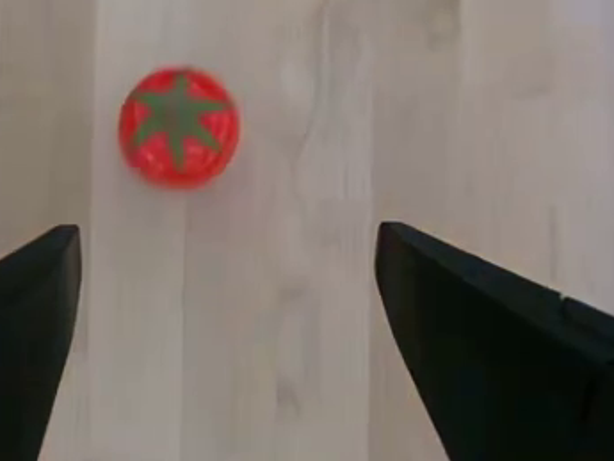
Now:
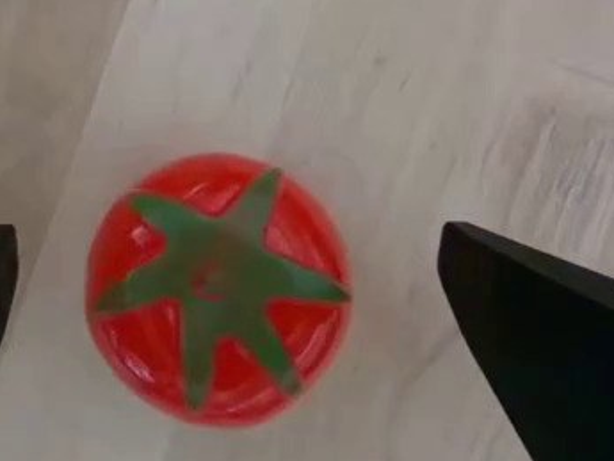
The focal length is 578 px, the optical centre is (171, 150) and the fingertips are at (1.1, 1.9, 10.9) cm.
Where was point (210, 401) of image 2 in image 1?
[186, 165]
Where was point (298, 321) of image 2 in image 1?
[214, 121]
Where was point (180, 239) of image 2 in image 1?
[157, 106]
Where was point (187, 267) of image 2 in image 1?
[163, 116]
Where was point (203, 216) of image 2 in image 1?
[167, 99]
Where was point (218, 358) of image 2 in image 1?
[185, 148]
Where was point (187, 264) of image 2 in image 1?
[163, 115]
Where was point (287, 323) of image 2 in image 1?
[209, 123]
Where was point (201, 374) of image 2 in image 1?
[180, 156]
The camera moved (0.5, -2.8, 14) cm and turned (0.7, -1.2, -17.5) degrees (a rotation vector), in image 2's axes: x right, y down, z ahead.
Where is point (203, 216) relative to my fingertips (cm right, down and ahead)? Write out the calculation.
In image 1: (167, 99)
Lens distortion: small
Without the rotation = (167, 99) rotated by (-0.7, 1.2, 17.5) degrees = (193, 109)
Shift in y = 109 - 216 = -107 px
Pixels from centre = 109 - 150 = -41 px
Depth = (focal length × move down - pixels from centre × move ahead) / shift = (578 × (-2.8) - (-41) × 14) / (-107) = (-1618.4 - (-574)) / (-107) = -1044.4 / (-107) = 9.8 cm
Right of the camera = (x - centre x) × depth / focal length = (203 - 171) × 9.8 / 578 = 0.5 cm
Down from the camera = (y - centre y) × depth / focal length = (216 - 150) × 9.8 / 578 = 1.1 cm
From the fingertips = (right, down, depth) - fingertips = (0.5, 1.1, 9.8) - (1.1, 1.9, 10.9) = (-0.6, -0.8, -1.1) cm
If I closed now, would that point be between the fingertips? maybe
